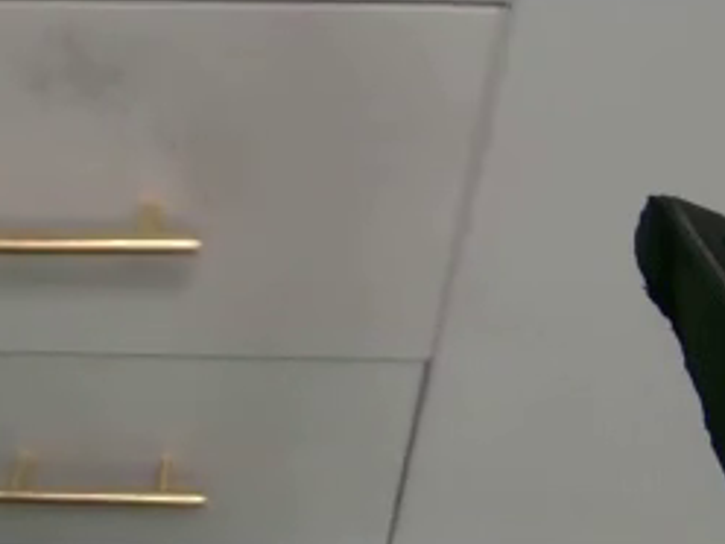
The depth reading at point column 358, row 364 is 59.6cm.
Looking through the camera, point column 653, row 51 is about 44.9cm away.
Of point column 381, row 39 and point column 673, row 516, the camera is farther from point column 673, row 516.
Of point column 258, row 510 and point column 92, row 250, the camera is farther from point column 258, row 510.
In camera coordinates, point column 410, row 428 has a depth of 65.6cm.
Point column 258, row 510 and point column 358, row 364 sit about 18.8cm from each other.
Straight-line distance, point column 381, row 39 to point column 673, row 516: 51.2cm.
